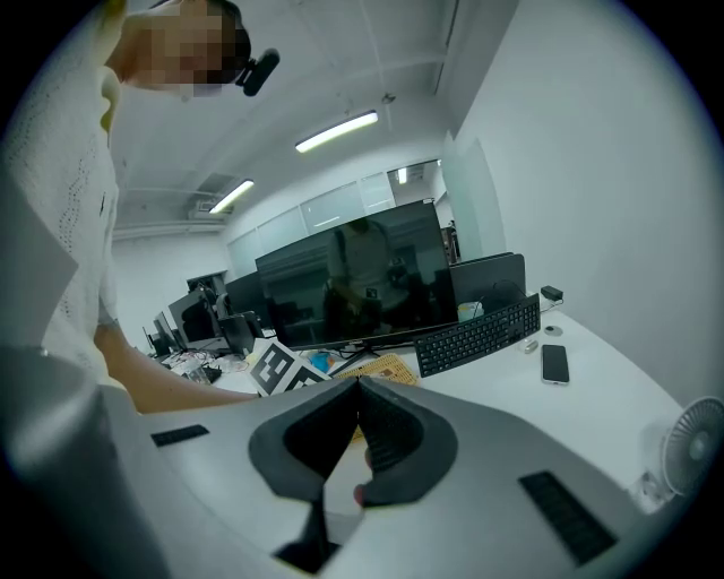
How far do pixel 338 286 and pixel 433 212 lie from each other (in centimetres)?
33.9

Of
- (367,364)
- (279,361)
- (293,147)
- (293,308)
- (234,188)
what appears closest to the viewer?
(279,361)

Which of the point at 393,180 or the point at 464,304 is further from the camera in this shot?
the point at 393,180

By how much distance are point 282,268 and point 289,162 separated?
3329 mm

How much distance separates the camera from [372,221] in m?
0.449

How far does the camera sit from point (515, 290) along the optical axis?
0.450 metres

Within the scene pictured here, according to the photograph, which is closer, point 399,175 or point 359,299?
point 359,299

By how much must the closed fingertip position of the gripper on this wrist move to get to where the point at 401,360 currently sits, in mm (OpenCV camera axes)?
(104, 116, 289)

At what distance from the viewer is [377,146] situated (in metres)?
2.333

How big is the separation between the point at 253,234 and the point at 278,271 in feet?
11.594

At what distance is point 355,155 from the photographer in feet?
8.010

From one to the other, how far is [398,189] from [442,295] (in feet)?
9.662

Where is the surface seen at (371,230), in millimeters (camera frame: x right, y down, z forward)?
(28, -170, 454)

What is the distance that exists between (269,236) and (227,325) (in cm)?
288.1

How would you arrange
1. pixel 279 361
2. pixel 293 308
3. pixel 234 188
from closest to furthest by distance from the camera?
pixel 279 361 < pixel 293 308 < pixel 234 188

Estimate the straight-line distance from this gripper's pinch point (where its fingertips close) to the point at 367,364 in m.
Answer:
0.337

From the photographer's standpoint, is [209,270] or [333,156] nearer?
[333,156]

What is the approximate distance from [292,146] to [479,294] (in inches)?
148.34

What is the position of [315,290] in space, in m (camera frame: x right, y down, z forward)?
(-0.145, -0.005, 0.519)

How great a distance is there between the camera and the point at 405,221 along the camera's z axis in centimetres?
43.0

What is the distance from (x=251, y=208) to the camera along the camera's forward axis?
3037 mm

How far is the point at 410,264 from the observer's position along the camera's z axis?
0.444m

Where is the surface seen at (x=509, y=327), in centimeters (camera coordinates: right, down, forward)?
(43.9, 10.6, 40.6)

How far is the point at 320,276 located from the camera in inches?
20.01

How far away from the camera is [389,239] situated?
0.446m

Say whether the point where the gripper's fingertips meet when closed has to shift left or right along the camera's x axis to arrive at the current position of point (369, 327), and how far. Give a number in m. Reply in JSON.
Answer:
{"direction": "right", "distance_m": 0.030}

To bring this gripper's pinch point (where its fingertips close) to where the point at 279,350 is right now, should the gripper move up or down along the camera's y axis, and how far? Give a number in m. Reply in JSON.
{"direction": "down", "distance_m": 0.021}
